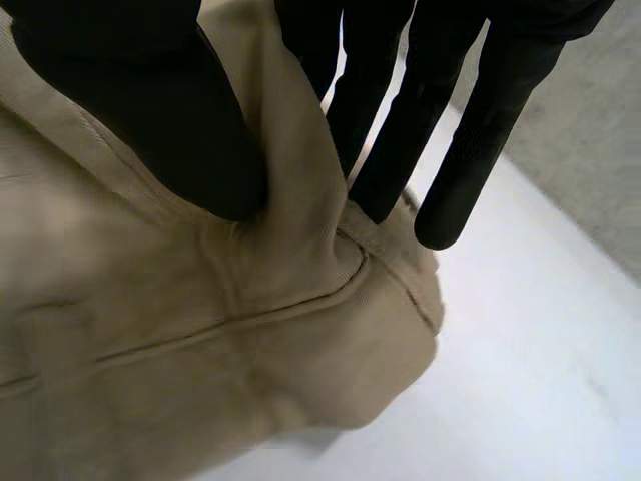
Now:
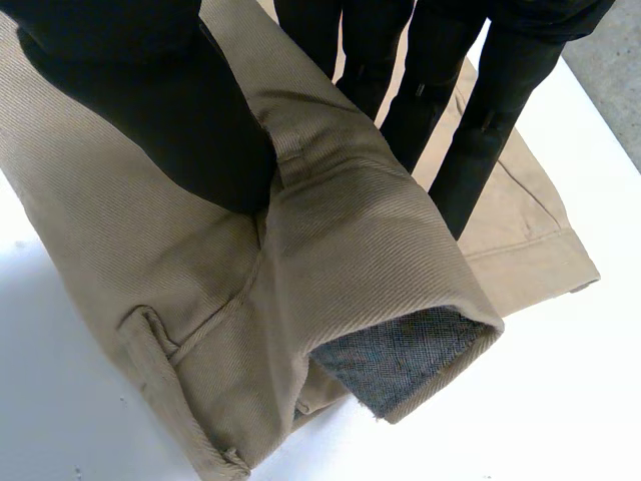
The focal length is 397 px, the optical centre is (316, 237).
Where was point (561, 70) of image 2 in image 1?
hidden
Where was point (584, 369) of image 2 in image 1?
[541, 376]
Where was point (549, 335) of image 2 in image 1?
[496, 347]
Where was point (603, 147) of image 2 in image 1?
hidden
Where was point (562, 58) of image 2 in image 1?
hidden
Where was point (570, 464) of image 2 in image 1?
out of view
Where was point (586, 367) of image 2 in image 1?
[543, 373]
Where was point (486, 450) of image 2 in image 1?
out of view
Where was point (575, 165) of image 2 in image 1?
hidden
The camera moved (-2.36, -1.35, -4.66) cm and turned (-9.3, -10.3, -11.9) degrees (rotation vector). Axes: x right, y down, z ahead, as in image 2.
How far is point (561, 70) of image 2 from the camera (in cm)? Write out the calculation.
Same point in image 1: hidden, so can't triangulate
Depth ≈ 57.2 cm
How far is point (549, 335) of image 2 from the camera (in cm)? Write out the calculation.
Same point in image 1: (496, 347)
Lens distortion: small
With the camera's turn undone = (496, 347) rotated by (9.3, 10.3, 11.9) degrees = (558, 332)
Disparity in x = 558 - 549 = 9 px, too small to triangulate
Depth ≈ 27.2 cm
